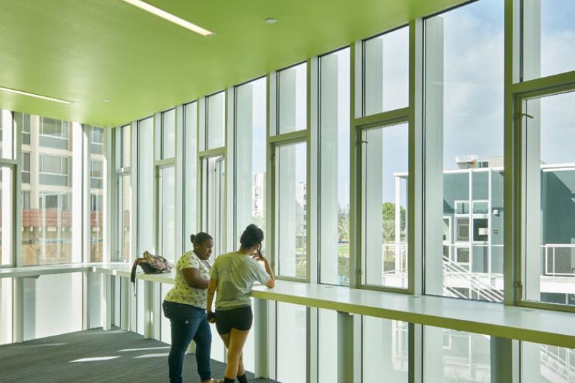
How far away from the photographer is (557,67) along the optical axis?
389 centimetres

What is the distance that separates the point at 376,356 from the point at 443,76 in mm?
2372

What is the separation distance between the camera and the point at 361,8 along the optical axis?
4.41 metres

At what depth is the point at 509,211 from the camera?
411cm

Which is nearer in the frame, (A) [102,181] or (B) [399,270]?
(B) [399,270]

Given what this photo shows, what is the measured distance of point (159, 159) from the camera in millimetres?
8336

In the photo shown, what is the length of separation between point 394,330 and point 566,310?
1.43 meters

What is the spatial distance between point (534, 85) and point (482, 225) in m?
1.07

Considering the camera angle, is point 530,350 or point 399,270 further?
point 399,270

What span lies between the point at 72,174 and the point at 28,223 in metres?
1.08

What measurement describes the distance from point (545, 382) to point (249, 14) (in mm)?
3341

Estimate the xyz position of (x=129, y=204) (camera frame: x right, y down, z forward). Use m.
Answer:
(-2.50, 0.20, 9.12)

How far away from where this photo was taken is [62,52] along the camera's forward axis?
5.34 m

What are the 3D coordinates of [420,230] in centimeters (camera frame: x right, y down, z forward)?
(106, 31, 472)

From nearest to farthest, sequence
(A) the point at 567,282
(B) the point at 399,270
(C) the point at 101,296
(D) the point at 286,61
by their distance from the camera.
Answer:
(A) the point at 567,282, (B) the point at 399,270, (D) the point at 286,61, (C) the point at 101,296

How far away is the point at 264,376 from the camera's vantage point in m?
5.88

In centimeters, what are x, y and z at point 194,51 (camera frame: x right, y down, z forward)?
(-88, -132, 545)

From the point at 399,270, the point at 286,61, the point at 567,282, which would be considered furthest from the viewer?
the point at 286,61

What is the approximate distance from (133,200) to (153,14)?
504 cm

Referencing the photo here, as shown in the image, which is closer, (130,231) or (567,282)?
(567,282)

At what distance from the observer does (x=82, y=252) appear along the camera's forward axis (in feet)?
30.1

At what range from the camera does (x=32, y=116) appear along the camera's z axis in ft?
27.8

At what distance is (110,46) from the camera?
5.20 m
